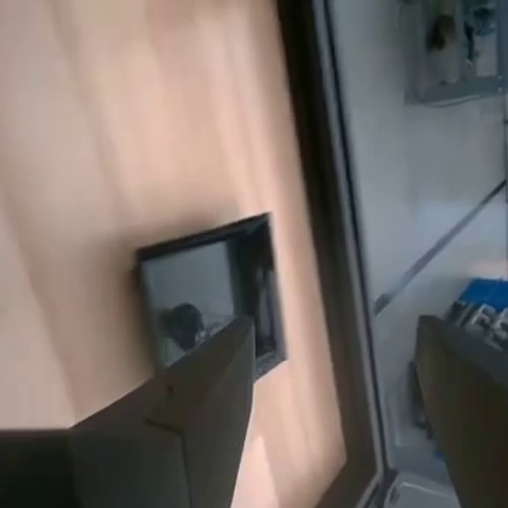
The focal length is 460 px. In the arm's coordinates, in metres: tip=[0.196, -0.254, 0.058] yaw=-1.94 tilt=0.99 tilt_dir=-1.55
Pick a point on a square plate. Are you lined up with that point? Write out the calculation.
Square plate: at (208, 287)
Going straight down, the gripper lands at: (161, 309)
Offset right in the image ~ 0.023 m
Offset up in the image ~ 0.006 m
Image right, in the arm's axes = (cos(yaw), sin(yaw)) = (cos(-1.94), sin(-1.94)) = (-0.361, -0.933)
Image up, in the arm's axes = (-sin(yaw), cos(yaw)) = (0.933, -0.361)
Move = offset right * image right + offset up * image up = 0.023 * (-0.361, -0.933) + 0.006 * (0.933, -0.361) = (-0.003, -0.024) m
Goal = tip + move = (0.196, -0.254) + (-0.003, -0.024) = (0.193, -0.278) m
Distance to move = sqrt((-0.003)**2 + (-0.024)**2) = 0.024 m
Lined up (within 0.02 m)? 0.024 >= 0.02, so no
